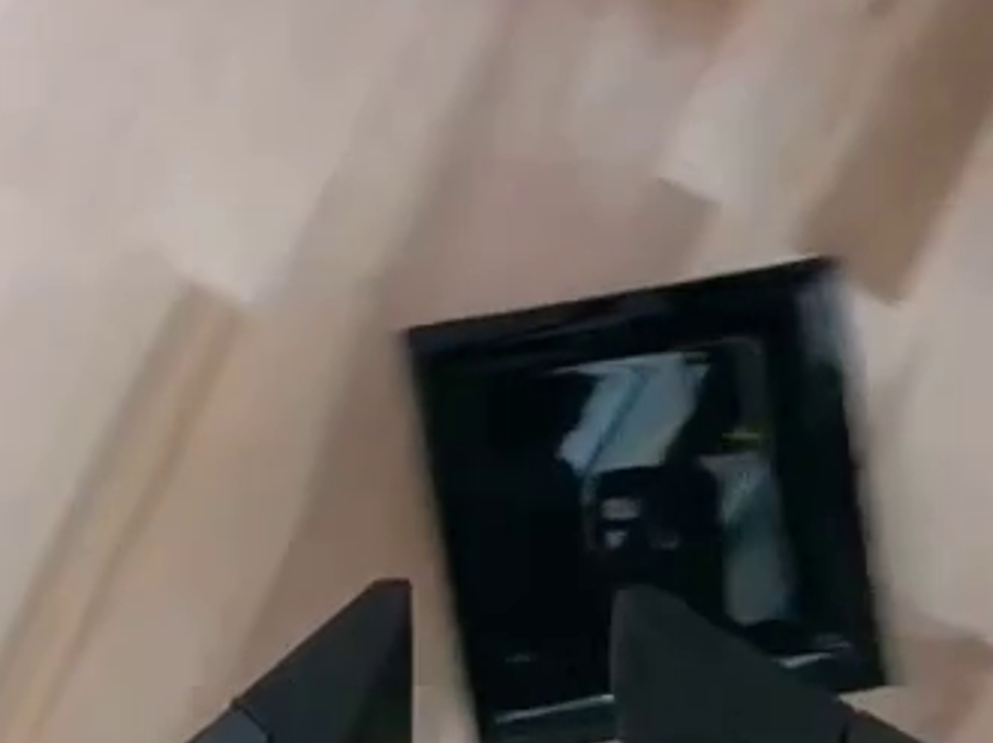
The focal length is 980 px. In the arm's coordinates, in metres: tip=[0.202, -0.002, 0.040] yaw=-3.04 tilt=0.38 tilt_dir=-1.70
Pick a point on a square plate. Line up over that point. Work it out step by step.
Square plate: pixel (651, 503)
Where the gripper would land: (488, 598)
Offset right in the picture ≈ 0.025 m
Offset up in the picture ≈ 0.015 m
Picture right, in the arm's axes = (cos(yaw), sin(yaw)) = (cos(-3.04), sin(-3.04)) = (-0.995, -0.101)
Picture up, in the arm's axes = (-sin(yaw), cos(yaw)) = (0.101, -0.995)
Move = offset right × picture right + offset up × picture up = 0.025 × (-0.995, -0.101) + 0.015 × (0.101, -0.995) = (-0.023, -0.017) m
Target = tip + move = (0.202, -0.002) + (-0.023, -0.017) = (0.179, -0.019) m
Distance to move = √((-0.023)² + (-0.017)²) = 0.029 m
Lined up already (within 0.02 m)? 0.029 ≥ 0.02, so no
